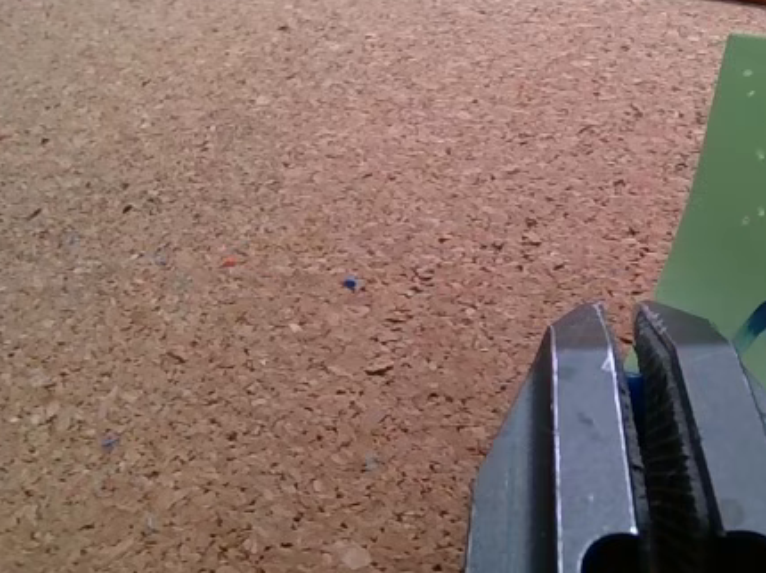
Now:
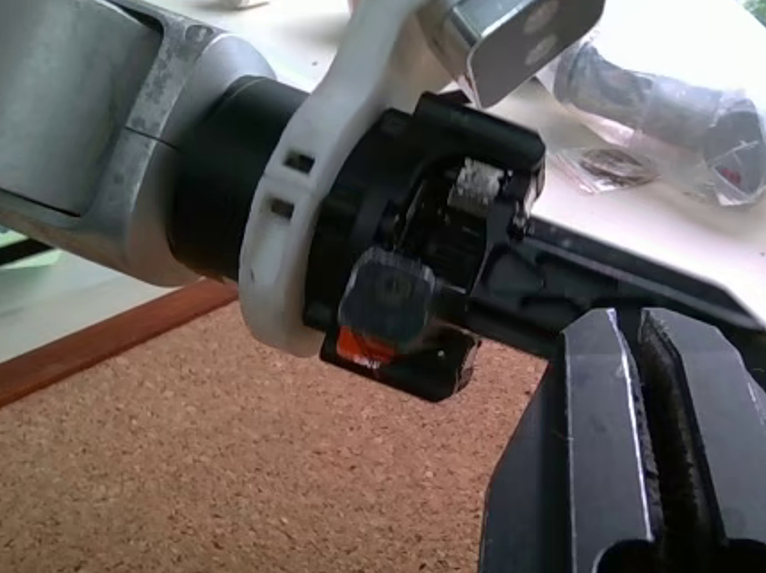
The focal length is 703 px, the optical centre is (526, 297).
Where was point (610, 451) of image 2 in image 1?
on the gripper
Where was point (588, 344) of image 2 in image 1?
on the gripper
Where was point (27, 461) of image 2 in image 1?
out of view
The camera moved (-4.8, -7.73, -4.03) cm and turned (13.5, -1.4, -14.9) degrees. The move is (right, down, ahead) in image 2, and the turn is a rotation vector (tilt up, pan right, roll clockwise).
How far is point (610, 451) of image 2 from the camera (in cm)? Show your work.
In image 1: it moves with the camera, so can't triangulate
Estimated depth ≈ 6.6 cm
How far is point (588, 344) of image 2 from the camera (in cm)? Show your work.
In image 1: it moves with the camera, so can't triangulate
Estimated depth ≈ 8.2 cm
